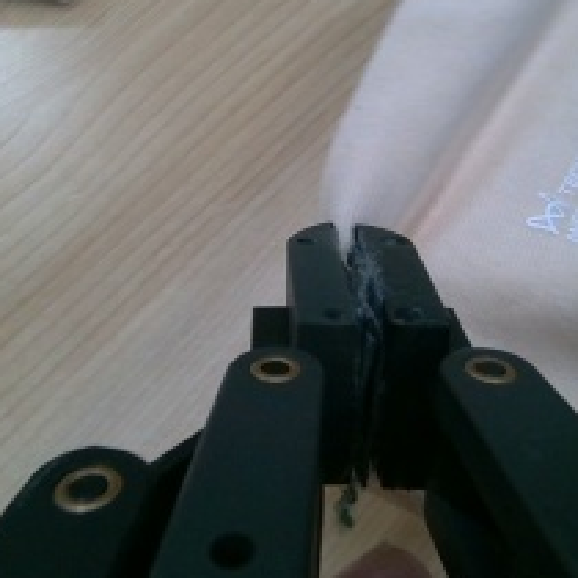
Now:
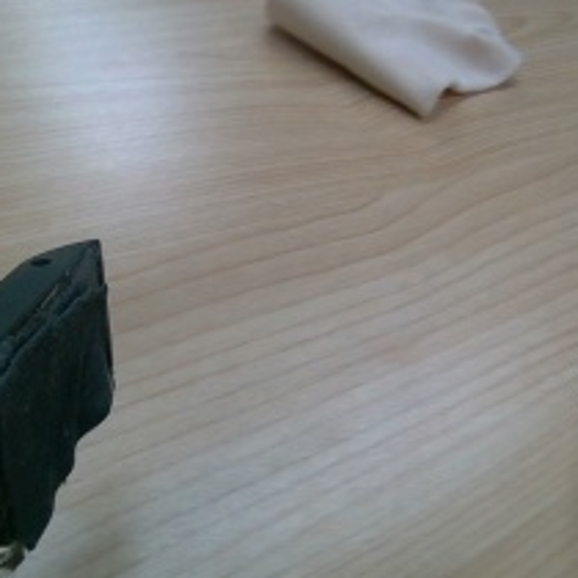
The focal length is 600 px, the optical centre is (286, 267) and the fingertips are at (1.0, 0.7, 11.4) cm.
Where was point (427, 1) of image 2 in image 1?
out of view
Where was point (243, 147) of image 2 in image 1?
out of view
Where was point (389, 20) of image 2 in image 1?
out of view
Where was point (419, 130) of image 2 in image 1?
[67, 19]
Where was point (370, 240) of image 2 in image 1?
[21, 172]
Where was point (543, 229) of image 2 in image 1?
[204, 79]
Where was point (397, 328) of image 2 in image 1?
[55, 254]
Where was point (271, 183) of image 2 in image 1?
out of view
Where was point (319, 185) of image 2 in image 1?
out of view
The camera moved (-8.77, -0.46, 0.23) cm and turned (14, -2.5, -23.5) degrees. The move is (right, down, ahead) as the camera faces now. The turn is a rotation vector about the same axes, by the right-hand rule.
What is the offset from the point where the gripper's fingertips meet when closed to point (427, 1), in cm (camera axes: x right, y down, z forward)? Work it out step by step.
Same point in image 1: out of view, so can't triangulate
Depth ≈ 26.0 cm
Right of the camera = (x − centre x) × depth ÷ focal length = (427 − 286) × 26.0 ÷ 600 = 6.1 cm
Down from the camera = (y − centre y) × depth ÷ focal length = (1 − 267) × 26.0 ÷ 600 = -11.5 cm
From the fingertips = (right, down, depth) − fingertips = (6.1, -11.5, 26.0) − (1.0, 0.7, 11.4) = (5.1, -12.2, 14.6) cm
Would closing now pinch that exact spot? no
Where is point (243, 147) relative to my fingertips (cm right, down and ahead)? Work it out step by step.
Same point in image 1: out of view, so can't triangulate
Depth ≈ 20.2 cm
Right of the camera = (x − centre x) × depth ÷ focal length = (243 − 286) × 20.2 ÷ 600 = -1.4 cm
Down from the camera = (y − centre y) × depth ÷ focal length = (147 − 267) × 20.2 ÷ 600 = -4.0 cm
From the fingertips = (right, down, depth) − fingertips = (-1.4, -4.0, 20.2) − (1.0, 0.7, 11.4) = (-2.4, -4.7, 8.8) cm
Would closing now pinch that exact spot? no
